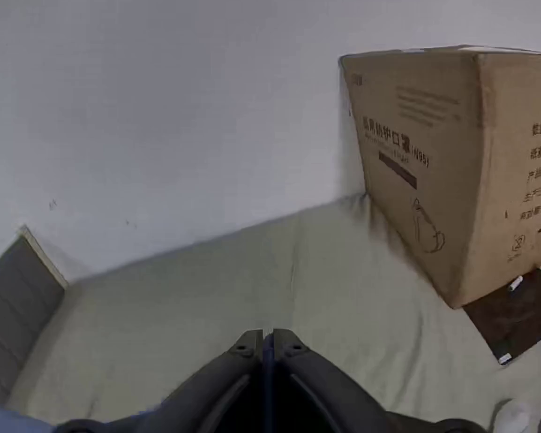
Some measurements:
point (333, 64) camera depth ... 0.771 metres
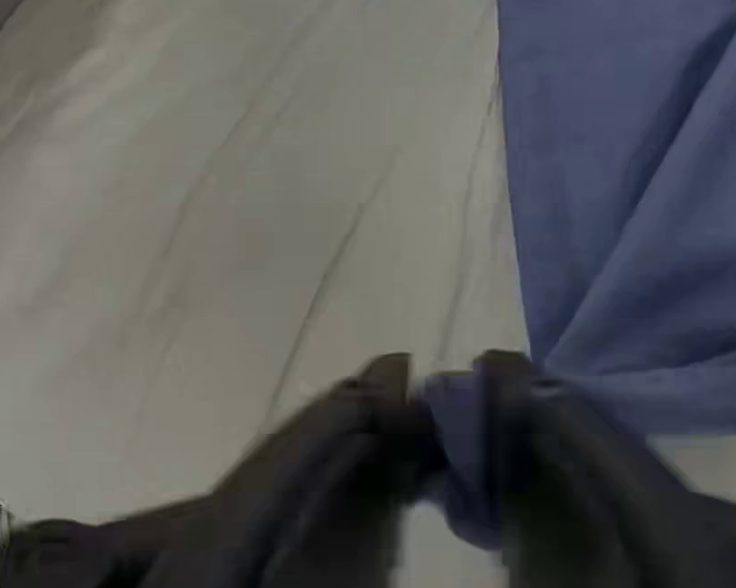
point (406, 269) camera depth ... 0.195 metres
